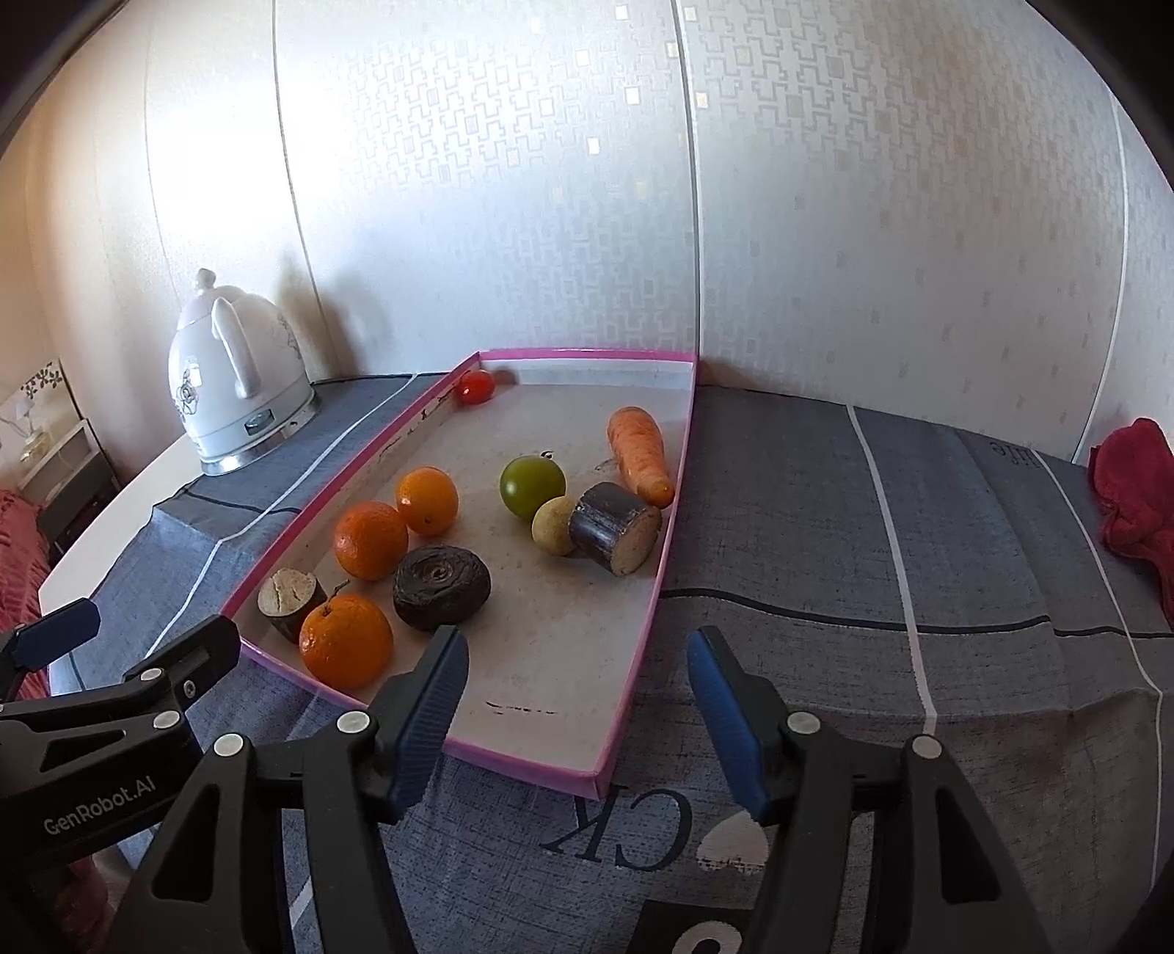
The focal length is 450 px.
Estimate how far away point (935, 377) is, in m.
0.254
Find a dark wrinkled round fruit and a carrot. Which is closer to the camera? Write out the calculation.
Dark wrinkled round fruit: pixel (442, 584), depth ≈ 17.7 cm
Carrot: pixel (633, 435), depth ≈ 23.9 cm
Compare the depths: 17.7 < 23.9
Closer: dark wrinkled round fruit
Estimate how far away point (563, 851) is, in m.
0.113
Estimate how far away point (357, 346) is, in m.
0.422
